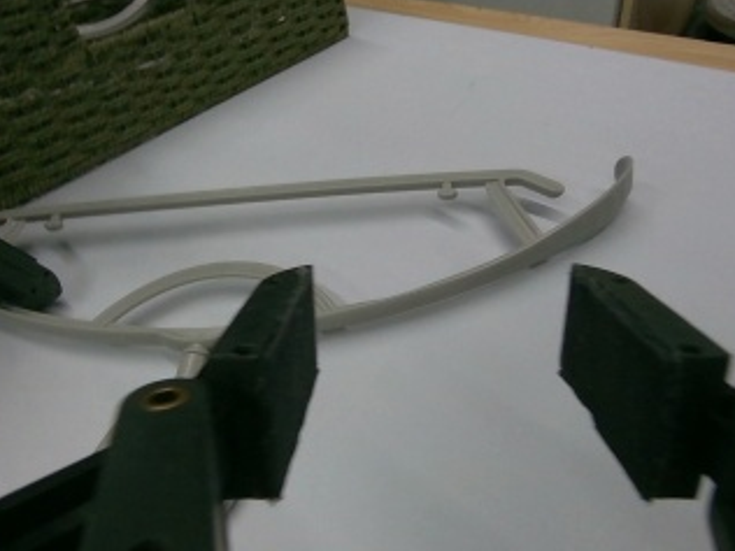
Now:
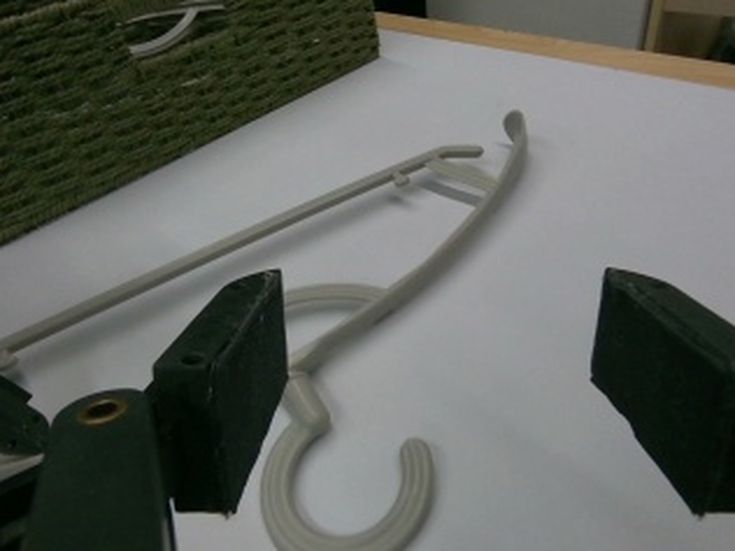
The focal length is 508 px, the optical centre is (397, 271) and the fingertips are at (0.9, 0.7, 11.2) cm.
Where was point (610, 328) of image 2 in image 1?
[575, 323]
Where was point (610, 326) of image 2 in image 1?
[575, 320]
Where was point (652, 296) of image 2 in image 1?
[611, 290]
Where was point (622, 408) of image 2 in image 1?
[585, 399]
